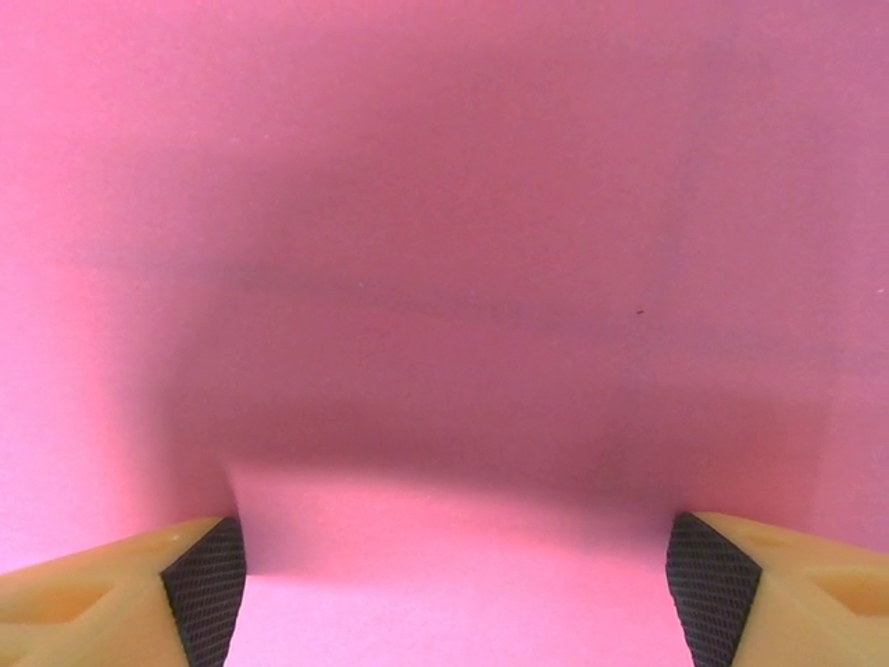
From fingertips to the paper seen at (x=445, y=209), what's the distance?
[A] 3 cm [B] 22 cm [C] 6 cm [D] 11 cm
[C]
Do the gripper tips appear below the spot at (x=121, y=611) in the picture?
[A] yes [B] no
[B]
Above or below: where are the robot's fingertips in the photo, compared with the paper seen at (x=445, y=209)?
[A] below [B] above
[A]
